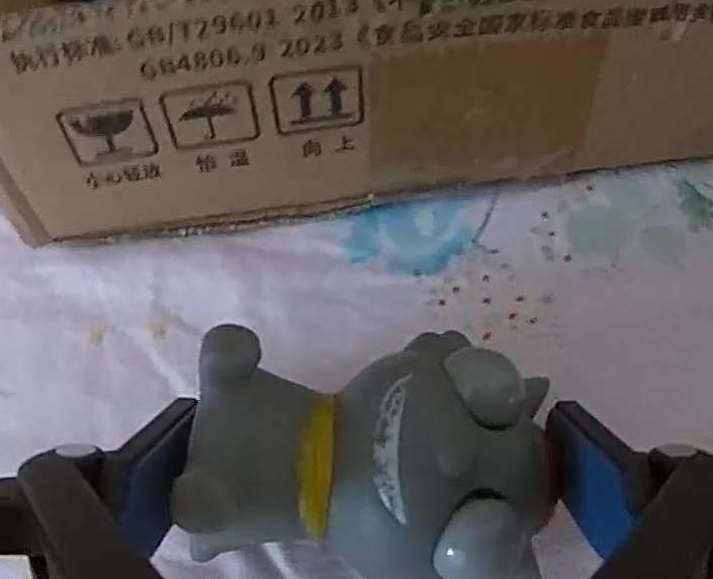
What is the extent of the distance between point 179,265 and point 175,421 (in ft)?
0.232

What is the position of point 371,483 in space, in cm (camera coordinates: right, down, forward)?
(0.2, 3.1, 11.9)

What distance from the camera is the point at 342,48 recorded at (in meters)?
0.149

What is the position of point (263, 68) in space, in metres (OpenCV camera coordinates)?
(-0.019, -0.046, 0.150)

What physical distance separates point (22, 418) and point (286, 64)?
0.351ft

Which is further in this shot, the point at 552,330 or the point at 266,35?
the point at 552,330

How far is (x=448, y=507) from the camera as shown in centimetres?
11.8

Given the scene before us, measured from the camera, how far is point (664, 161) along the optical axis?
0.207m

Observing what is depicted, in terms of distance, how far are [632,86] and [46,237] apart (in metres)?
0.156

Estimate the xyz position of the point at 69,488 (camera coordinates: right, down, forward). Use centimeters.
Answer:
(-3.7, 2.6, 8.9)

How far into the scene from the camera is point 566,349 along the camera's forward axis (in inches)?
7.09

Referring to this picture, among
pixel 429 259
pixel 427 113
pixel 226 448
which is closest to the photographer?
pixel 226 448

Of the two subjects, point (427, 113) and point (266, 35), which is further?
point (427, 113)

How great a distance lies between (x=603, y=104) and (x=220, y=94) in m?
0.092

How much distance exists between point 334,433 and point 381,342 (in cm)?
5.8

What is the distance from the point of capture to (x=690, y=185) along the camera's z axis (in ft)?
0.664

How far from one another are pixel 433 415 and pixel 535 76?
85 millimetres

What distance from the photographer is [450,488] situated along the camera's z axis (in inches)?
4.68

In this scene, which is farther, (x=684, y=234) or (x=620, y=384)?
(x=684, y=234)

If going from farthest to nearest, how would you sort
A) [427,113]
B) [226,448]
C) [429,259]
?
[429,259], [427,113], [226,448]

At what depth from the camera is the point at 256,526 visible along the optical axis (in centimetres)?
12.2

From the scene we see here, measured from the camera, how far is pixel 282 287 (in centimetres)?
18.9

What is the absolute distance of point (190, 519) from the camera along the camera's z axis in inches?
4.45
